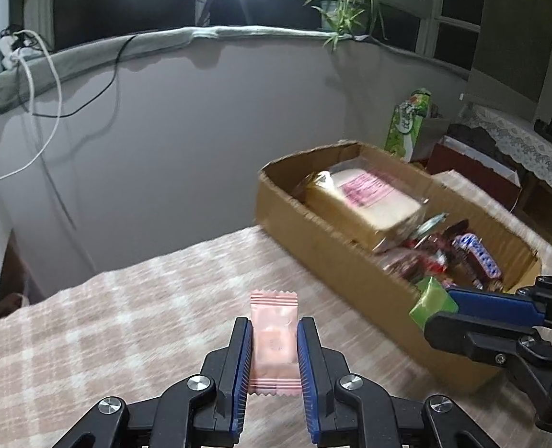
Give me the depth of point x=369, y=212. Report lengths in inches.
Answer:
10.4 inches
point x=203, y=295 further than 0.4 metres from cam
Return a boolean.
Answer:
false
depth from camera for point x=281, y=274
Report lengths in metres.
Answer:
0.248 metres
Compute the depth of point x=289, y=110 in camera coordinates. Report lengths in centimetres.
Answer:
67.7 centimetres
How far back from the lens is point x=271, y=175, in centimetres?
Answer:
27.3 centimetres
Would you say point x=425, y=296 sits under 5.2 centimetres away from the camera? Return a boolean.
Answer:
false
